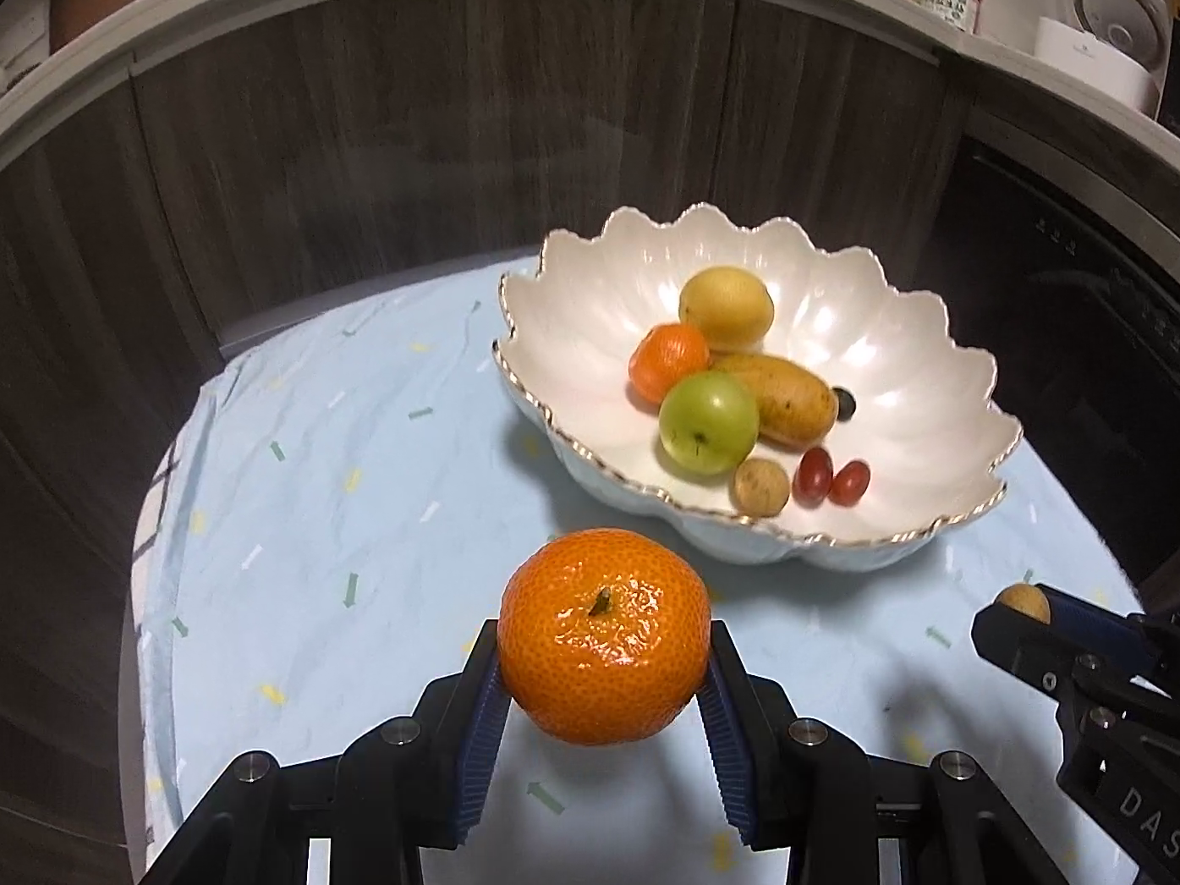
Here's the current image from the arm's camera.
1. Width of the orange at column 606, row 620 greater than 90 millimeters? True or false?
false
